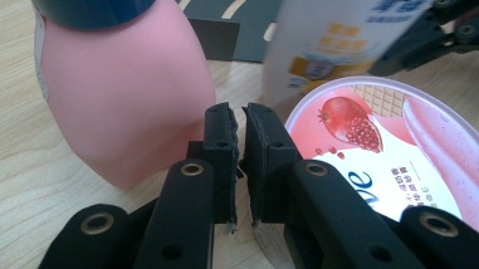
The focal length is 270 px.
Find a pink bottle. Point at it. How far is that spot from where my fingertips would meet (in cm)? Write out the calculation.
Where the fingertips would meet: pixel (235, 136), depth ≈ 11.4 cm
Pink bottle: pixel (126, 81), depth ≈ 9.3 cm
Ahead = object depth - fingertip depth = 9.3 - 11.4 = -2.1 cm
Right of the fingertips ≈ -3.9 cm
Down from the fingertips ≈ -2.0 cm
Total distance = √(ahead² + right² + down²) = √((-2.1)² + (-3.9)² + (-2.0)²) = 4.9 cm
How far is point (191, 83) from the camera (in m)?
0.110
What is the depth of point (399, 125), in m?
0.120
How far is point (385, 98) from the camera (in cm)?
12.7
